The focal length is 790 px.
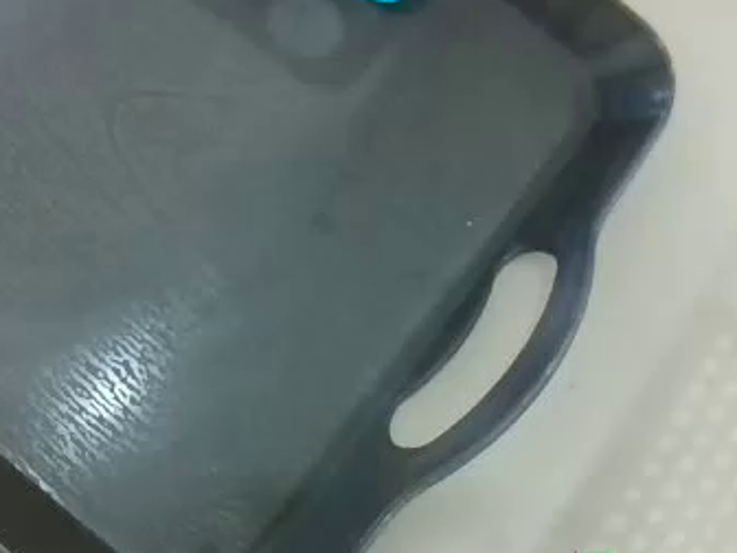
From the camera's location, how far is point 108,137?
0.264 meters

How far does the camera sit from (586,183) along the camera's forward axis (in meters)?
0.280

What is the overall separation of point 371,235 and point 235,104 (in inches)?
2.64

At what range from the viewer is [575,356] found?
283 mm

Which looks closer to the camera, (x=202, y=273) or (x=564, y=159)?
(x=202, y=273)

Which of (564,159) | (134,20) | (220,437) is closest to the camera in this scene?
(220,437)

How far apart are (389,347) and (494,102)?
10.3 cm

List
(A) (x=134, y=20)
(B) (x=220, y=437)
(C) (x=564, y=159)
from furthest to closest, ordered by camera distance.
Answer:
(C) (x=564, y=159) → (A) (x=134, y=20) → (B) (x=220, y=437)

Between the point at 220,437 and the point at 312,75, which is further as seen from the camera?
the point at 312,75

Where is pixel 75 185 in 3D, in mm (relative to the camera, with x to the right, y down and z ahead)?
(-99, -32, 258)

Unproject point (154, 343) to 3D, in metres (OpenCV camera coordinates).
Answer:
(-0.069, 0.021, 0.252)

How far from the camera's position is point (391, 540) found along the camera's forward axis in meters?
0.256

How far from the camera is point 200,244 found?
0.858ft

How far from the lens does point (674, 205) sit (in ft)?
1.004

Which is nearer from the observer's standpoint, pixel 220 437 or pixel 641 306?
pixel 220 437

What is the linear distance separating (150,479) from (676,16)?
0.292m

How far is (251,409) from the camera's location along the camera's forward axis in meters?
0.253

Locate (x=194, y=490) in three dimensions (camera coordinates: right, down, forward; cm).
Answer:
(-5.6, 6.8, 24.4)

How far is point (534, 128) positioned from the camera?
0.974ft

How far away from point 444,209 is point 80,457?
0.150 metres

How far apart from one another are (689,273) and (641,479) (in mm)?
84

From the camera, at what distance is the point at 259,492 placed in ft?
0.812

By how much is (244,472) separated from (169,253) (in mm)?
76
